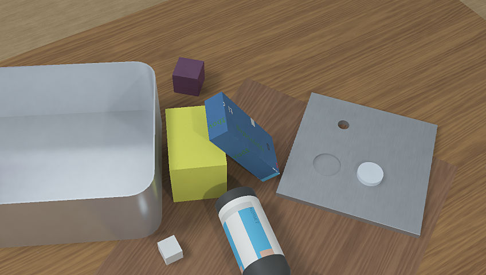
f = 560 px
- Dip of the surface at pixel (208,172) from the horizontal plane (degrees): 90
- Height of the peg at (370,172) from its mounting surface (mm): 8
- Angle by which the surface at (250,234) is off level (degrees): 11
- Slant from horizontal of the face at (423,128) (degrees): 0
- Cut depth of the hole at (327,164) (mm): 4
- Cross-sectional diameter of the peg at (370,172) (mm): 36
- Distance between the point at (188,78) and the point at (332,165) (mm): 259
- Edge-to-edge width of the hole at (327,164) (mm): 41
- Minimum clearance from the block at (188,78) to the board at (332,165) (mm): 170
